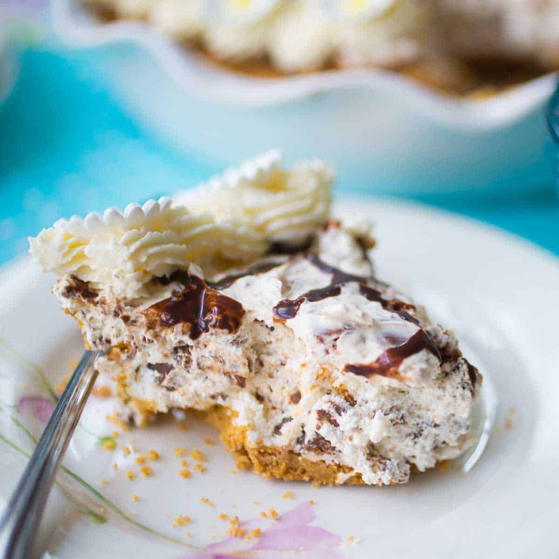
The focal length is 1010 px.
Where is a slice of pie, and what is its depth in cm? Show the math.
Location: (264, 326)
Endpoints: (56, 222), (472, 437)
Apparent size = √((472 − 56)² + (437 − 222)²) = 468 px
Actual size ≈ 10.5 cm
Distance from the camera = focal length × actual size / apparent size = 1010 × 10.5 / 468 = 22.7 cm
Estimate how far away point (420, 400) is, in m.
0.215
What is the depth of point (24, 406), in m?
0.234
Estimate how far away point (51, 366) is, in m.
0.252
